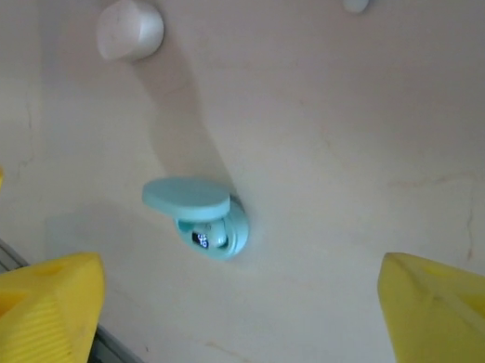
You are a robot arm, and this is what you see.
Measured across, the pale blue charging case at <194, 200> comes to 6.6 cm.
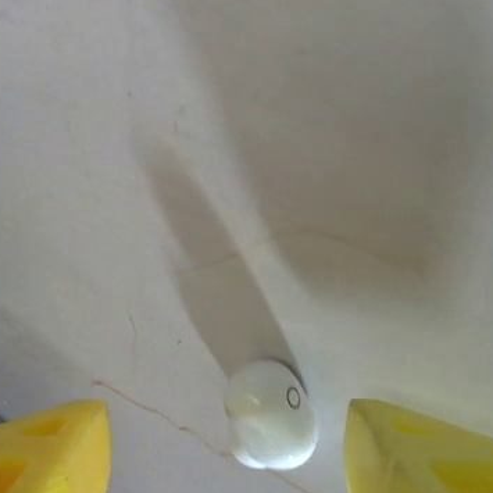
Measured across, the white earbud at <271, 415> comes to 1.6 cm.
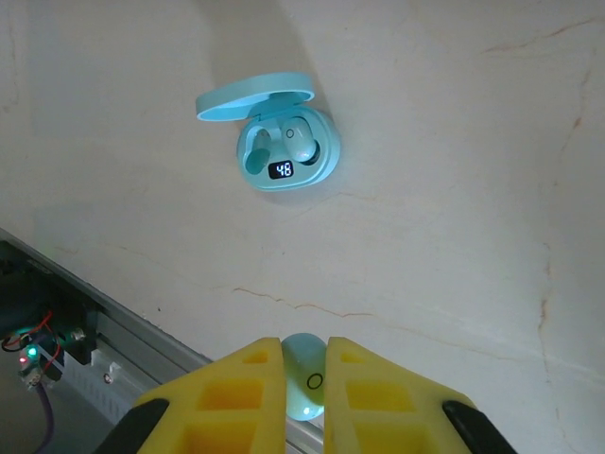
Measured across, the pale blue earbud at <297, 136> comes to 1.4 cm.
